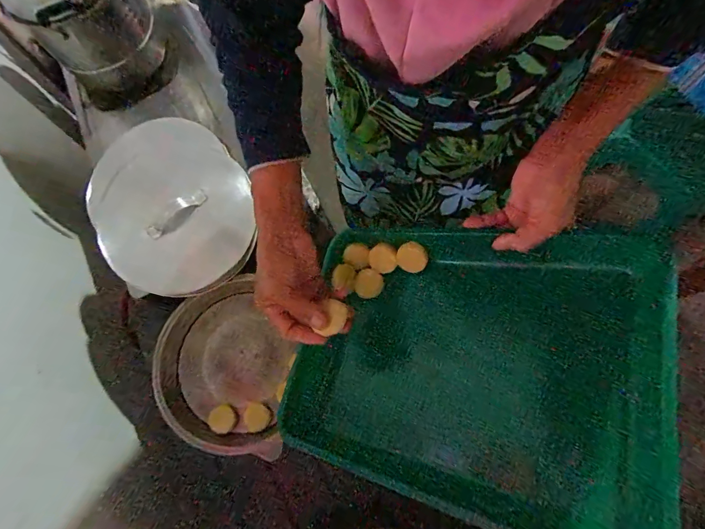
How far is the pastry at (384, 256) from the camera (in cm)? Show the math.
Opposite edges: (383, 242), (383, 274)
Actual size ≈ 4.2 cm
Apparent size = 274 - 242 = 32 px
Focal length ≈ 370 px
Depth = focal length * actual size / apparent size = 370 * 4.2 / 32 = 48.6 cm
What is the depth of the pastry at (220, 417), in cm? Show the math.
Opposite edges: (207, 419), (237, 419)
Actual size ≈ 4.7 cm
Apparent size = 237 - 207 = 30 px
Depth = focal length * actual size / apparent size = 370 * 4.7 / 30 = 58.0 cm
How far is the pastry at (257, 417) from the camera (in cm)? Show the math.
Opposite edges: (257, 402), (257, 432)
Actual size ≈ 4.7 cm
Apparent size = 432 - 402 = 30 px
Depth = focal length * actual size / apparent size = 370 * 4.7 / 30 = 58.0 cm
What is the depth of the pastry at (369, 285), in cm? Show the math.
Opposite edges: (368, 268), (368, 299)
Actual size ≈ 4.2 cm
Apparent size = 299 - 268 = 31 px
Depth = focal length * actual size / apparent size = 370 * 4.2 / 31 = 50.1 cm
